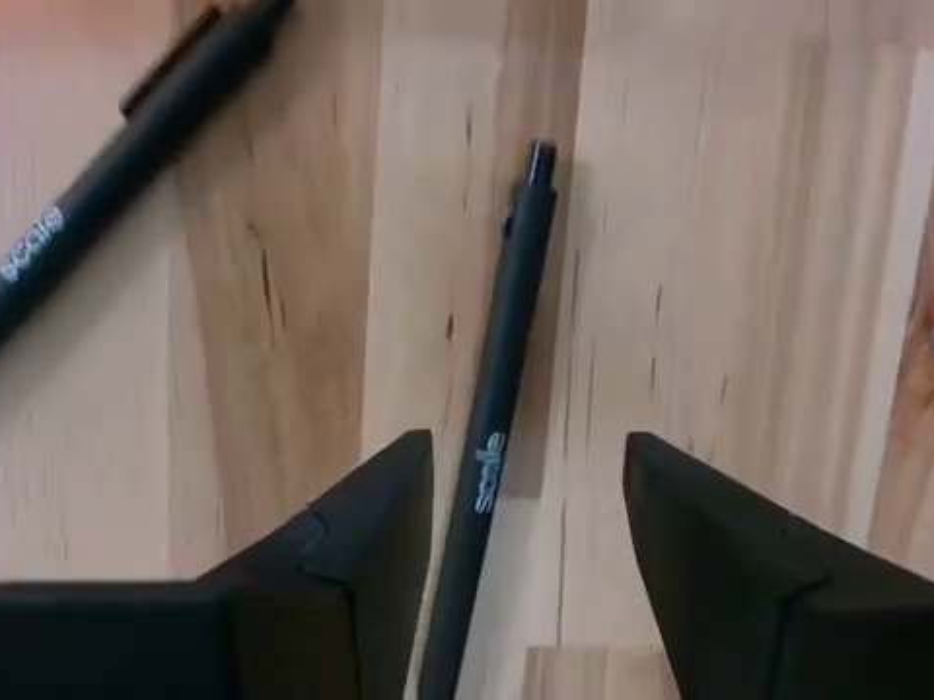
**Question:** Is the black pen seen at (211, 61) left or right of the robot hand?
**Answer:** Left.

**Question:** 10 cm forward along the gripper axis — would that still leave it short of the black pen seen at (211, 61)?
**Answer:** No.

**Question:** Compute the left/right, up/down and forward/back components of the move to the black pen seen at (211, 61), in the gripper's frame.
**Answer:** Left 6.6 cm / up 6.8 cm / forward 4.5 cm.

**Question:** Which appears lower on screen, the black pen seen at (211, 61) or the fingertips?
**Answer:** The fingertips.

